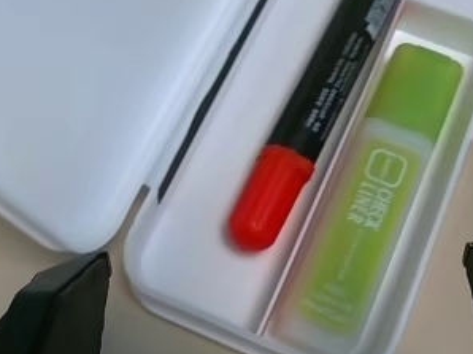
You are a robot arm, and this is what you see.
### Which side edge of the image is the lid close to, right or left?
Left.

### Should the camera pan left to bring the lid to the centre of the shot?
Yes.

